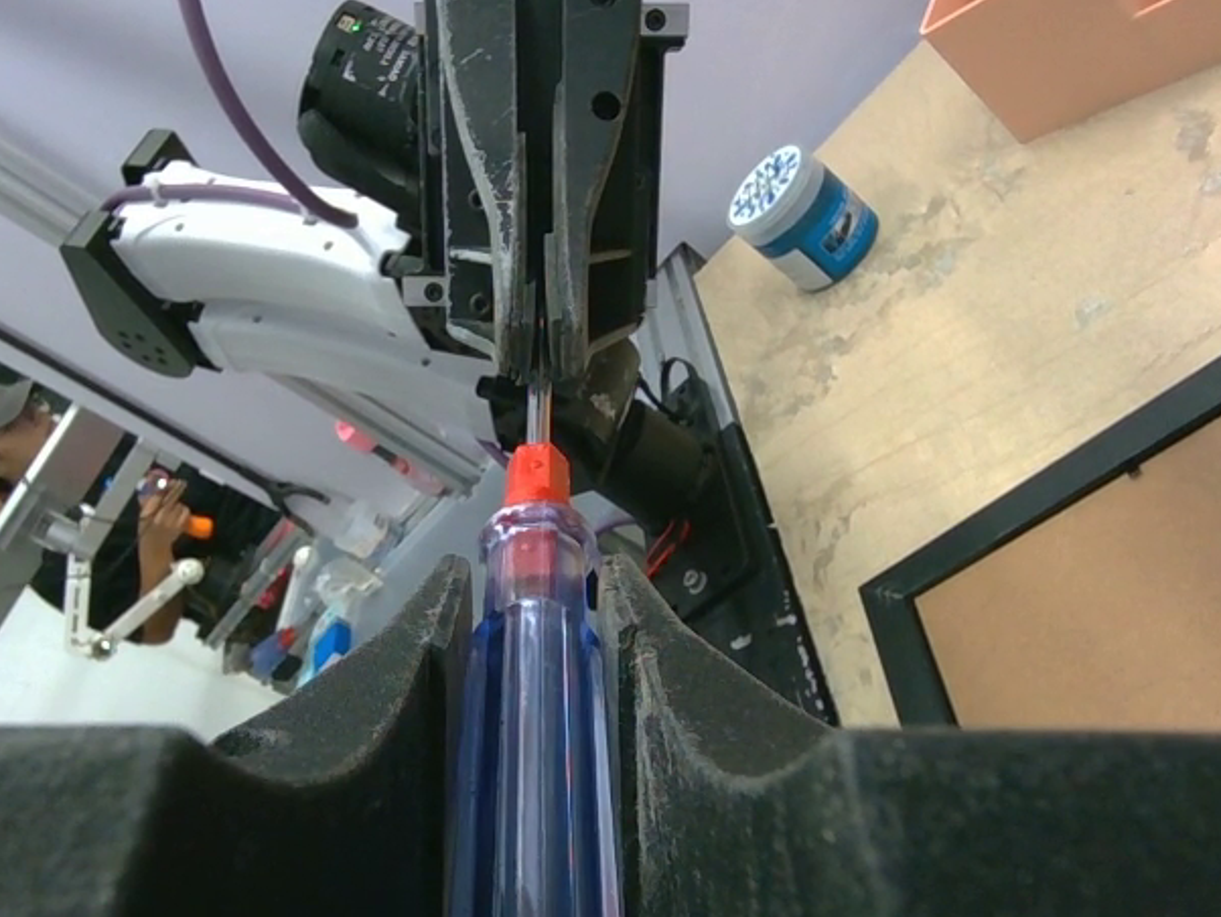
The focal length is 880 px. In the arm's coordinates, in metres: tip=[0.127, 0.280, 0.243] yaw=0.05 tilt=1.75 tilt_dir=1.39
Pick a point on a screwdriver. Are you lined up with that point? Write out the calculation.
Screwdriver: at (532, 871)
Going straight down, the gripper lands at: (536, 570)
Gap right in the image ~ 0.006 m
Gap up in the image ~ -0.059 m
Image right, in the arm's axes = (cos(yaw), sin(yaw)) = (cos(0.05), sin(0.05)) = (0.999, 0.050)
Image up, in the arm's axes = (-sin(yaw), cos(yaw)) = (-0.050, 0.999)
Move = gap right * image right + gap up * image up = 0.006 * (0.999, 0.050) + (-0.059) * (-0.050, 0.999) = (0.009, -0.059) m
Target = tip + move = (0.127, 0.280) + (0.009, -0.059) = (0.136, 0.221) m
Distance to move = sqrt(0.009**2 + (-0.059)**2) = 0.060 m
Lined up (within 0.02 m)? 0.060 >= 0.02, so no
